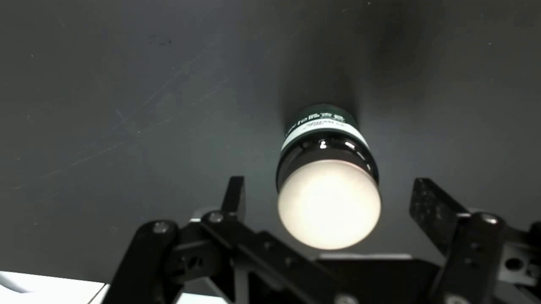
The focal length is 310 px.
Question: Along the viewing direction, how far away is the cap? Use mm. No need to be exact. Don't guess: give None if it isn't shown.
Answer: 158

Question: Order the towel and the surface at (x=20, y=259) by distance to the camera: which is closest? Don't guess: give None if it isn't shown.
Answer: None

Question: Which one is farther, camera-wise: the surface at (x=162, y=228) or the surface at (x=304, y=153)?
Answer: surface at (x=304, y=153)

